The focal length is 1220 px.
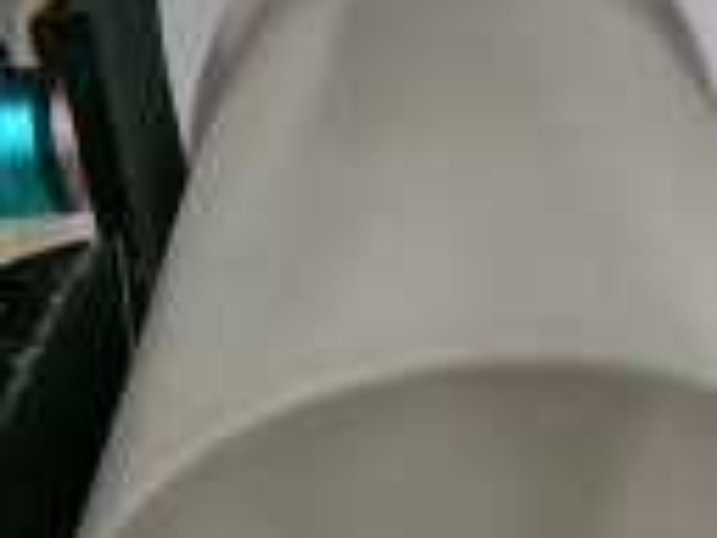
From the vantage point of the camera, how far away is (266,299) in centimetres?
7.3

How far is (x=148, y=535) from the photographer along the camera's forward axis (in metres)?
0.066

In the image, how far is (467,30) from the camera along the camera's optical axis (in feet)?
0.319

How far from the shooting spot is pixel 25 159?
11.9 centimetres

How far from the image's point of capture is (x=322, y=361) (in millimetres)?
64

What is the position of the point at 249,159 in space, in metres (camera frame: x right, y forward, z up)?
(-0.008, 0.094, 0.008)

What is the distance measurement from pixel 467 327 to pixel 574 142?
0.024 m

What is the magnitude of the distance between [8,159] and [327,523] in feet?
0.218

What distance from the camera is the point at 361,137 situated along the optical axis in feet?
0.283

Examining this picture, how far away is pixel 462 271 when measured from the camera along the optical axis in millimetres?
68

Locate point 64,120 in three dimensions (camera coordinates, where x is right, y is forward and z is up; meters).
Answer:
(-0.028, 0.117, 0.014)

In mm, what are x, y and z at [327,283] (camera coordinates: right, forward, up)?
(-2, 71, -1)

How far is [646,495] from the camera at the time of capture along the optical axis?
0.064 metres

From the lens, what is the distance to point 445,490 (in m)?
0.065

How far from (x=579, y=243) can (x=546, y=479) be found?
0.57 inches
